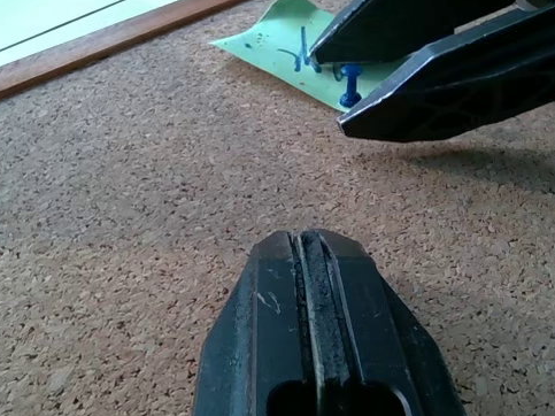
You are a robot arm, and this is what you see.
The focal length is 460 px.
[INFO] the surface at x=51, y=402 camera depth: 0.09 metres
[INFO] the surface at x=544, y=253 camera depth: 0.11 metres
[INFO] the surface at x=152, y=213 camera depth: 0.12 metres
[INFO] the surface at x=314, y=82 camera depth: 0.16 metres
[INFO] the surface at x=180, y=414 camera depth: 0.09 metres
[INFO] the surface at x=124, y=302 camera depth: 0.10 metres
